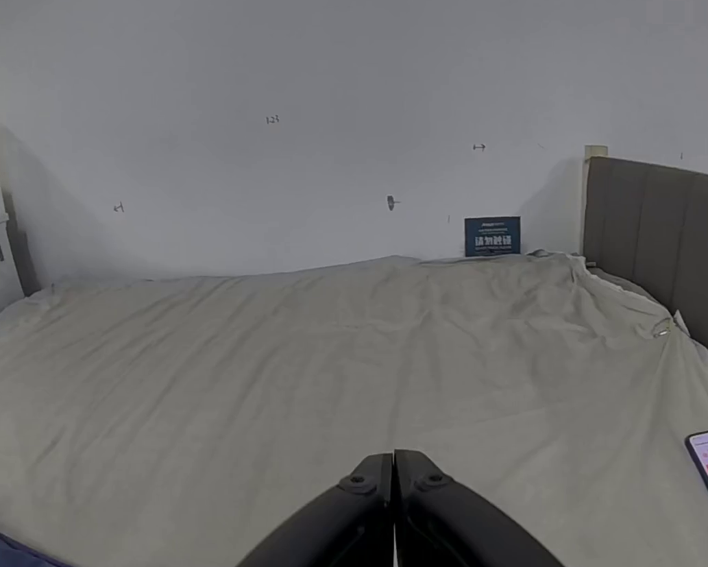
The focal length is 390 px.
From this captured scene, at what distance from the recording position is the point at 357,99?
1.057m

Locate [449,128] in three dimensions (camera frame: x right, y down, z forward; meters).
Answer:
(0.272, -0.454, 1.054)

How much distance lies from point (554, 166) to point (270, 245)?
3.042ft

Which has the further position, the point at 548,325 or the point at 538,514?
the point at 548,325

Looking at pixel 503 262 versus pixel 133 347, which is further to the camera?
pixel 503 262

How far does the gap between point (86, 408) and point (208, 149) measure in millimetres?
874

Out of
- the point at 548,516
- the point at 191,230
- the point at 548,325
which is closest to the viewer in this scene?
the point at 548,516

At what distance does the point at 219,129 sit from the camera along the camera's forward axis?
1132mm

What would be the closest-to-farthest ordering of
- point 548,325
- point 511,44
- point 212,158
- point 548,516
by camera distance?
point 548,516 < point 548,325 < point 511,44 < point 212,158

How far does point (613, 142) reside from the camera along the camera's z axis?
986 millimetres

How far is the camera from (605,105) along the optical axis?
950 millimetres

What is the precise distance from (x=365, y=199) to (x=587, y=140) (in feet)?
2.364

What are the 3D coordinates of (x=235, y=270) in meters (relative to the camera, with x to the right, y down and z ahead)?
(-0.402, -0.044, 1.283)

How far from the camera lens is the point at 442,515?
0.069 meters

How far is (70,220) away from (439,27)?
1.510 meters

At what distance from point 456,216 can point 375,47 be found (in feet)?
1.843

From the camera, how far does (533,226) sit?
43.97 inches

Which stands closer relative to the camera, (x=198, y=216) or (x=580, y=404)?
(x=580, y=404)

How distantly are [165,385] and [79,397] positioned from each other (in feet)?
0.595

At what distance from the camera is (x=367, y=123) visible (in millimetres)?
1077

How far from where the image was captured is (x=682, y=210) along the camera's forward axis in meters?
0.520

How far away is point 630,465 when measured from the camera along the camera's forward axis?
336 millimetres

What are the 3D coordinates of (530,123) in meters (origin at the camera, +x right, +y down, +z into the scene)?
(0.515, -0.483, 1.013)
